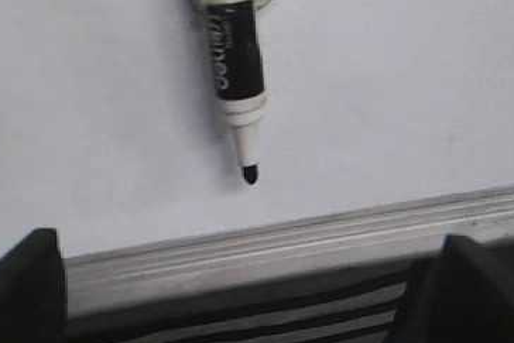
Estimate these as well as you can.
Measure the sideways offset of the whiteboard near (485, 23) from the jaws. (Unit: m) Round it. Roughly 0.08 m to the right for the whiteboard near (485, 23).
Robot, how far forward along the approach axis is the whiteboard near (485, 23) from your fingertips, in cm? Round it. 12 cm more.
